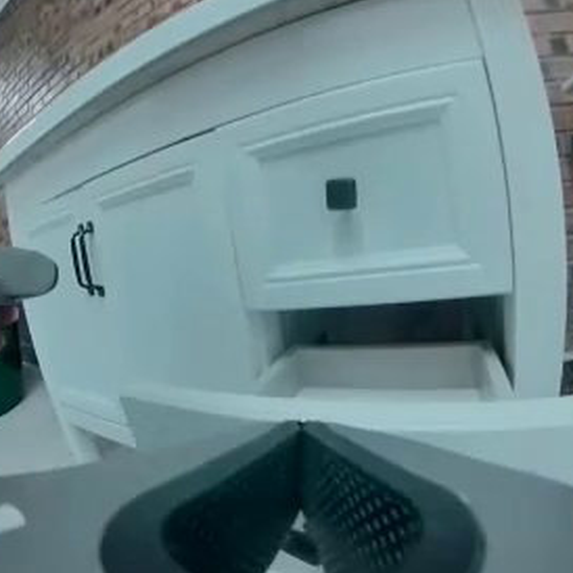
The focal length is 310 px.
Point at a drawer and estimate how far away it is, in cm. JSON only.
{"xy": [367, 195], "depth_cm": 30.1}
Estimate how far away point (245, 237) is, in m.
0.354
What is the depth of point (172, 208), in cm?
38.9
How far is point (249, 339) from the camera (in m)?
0.377
